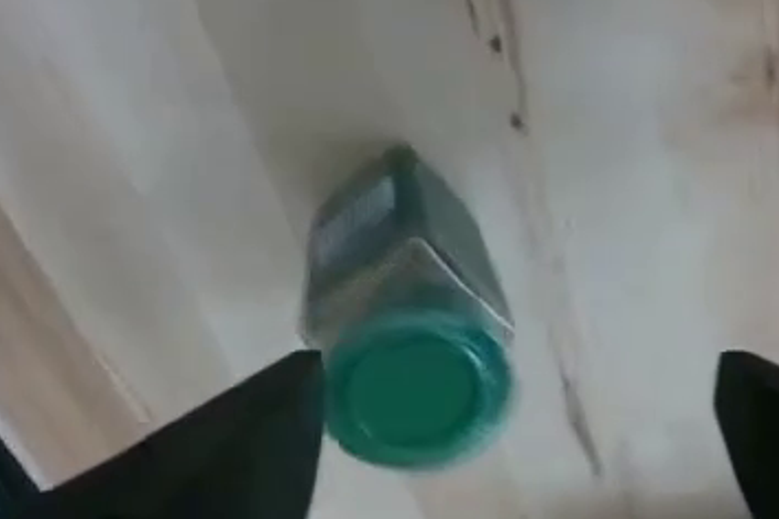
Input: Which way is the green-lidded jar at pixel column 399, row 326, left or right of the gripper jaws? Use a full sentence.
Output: From the hand's current position, the green-lidded jar at pixel column 399, row 326 is to the left.
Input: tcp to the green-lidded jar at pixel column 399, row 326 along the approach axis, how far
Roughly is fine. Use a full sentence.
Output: The axial distance from the jaws to the green-lidded jar at pixel column 399, row 326 is 0.04 meters.
